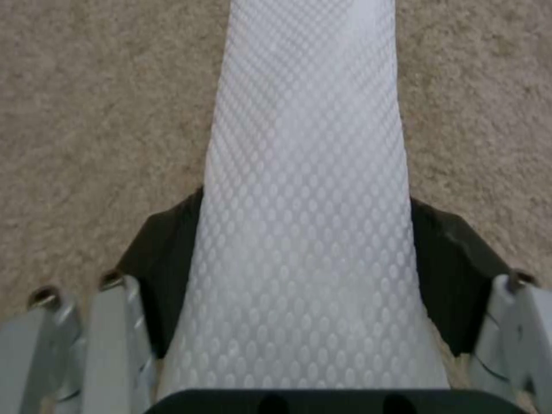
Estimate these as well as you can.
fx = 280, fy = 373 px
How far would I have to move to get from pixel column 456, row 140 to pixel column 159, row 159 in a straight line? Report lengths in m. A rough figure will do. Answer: 0.15 m
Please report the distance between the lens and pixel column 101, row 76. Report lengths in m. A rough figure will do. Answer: 0.14 m
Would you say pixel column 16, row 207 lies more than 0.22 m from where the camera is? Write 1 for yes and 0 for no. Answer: 0
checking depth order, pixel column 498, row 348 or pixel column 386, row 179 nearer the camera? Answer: pixel column 498, row 348
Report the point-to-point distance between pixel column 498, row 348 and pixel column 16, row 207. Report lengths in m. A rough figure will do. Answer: 0.18 m
